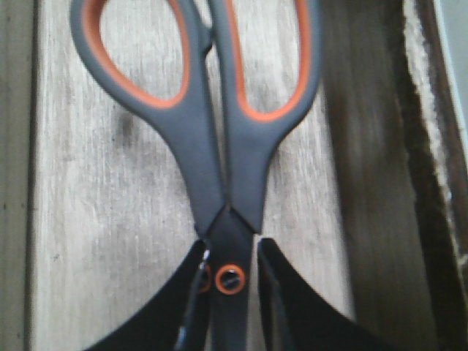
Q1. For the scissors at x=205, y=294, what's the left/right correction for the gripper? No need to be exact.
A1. 0.01 m left

